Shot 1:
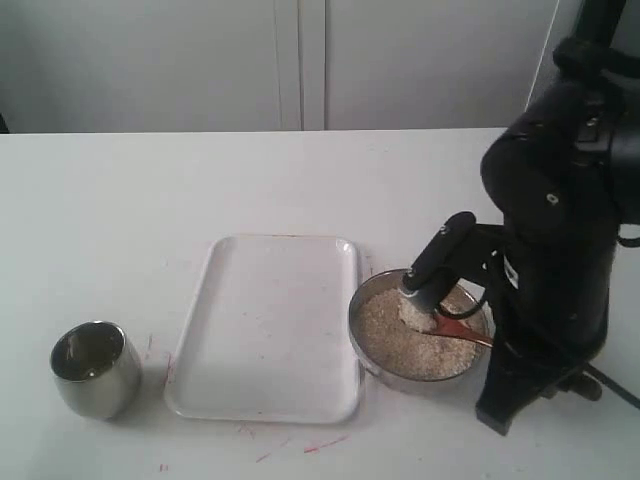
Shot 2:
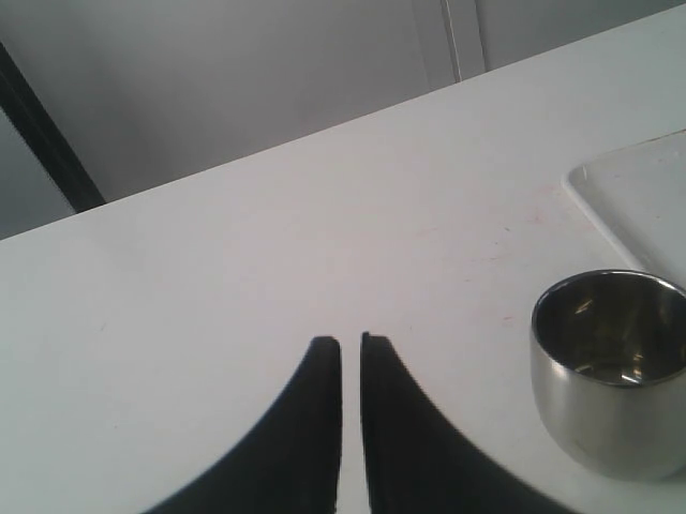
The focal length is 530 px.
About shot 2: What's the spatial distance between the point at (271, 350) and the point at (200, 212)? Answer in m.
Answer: ~0.257 m
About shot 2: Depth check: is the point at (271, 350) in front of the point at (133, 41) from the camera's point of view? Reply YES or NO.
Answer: YES
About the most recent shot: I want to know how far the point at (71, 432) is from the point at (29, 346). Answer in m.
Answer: ~0.139 m
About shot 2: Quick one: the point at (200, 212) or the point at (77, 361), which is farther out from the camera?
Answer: the point at (200, 212)
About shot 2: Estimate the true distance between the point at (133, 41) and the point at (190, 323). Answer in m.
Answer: ~0.580 m
